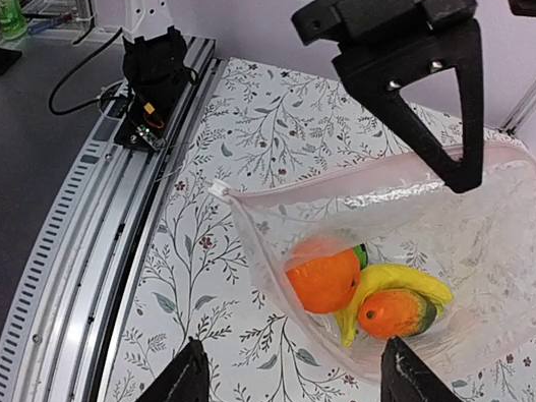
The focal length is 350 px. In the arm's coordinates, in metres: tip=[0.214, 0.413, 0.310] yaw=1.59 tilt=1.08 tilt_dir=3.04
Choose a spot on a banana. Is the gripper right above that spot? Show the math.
Banana: pixel (379, 276)
Spot straight below the gripper: (237, 385)
Gap right in the image ≈ 0.133 m
Gap up in the image ≈ 0.102 m
Image right, in the arm's axes = (cos(yaw), sin(yaw)) = (cos(1.59), sin(1.59)) = (-0.019, 1.000)
Image up, in the arm's axes = (-sin(yaw), cos(yaw)) = (-1.000, -0.019)
Move = gap right · image right + gap up · image up = 0.133 · (-0.019, 1.000) + 0.102 · (-1.000, -0.019) = (-0.105, 0.131) m
Target = tip + move = (0.214, 0.413) + (-0.105, 0.131) = (0.109, 0.544) m
Distance to move = √((-0.105)² + 0.131²) = 0.168 m
Lined up (within 0.02 m)? 0.168 ≥ 0.02, so no
